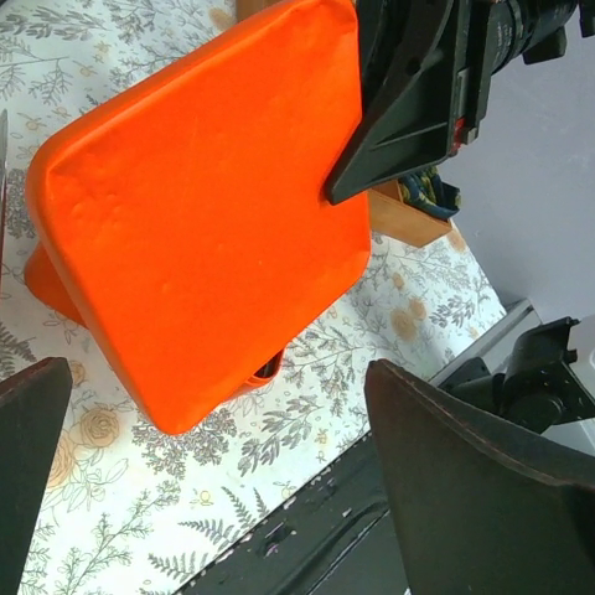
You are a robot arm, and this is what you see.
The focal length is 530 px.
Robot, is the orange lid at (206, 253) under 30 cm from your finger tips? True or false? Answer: true
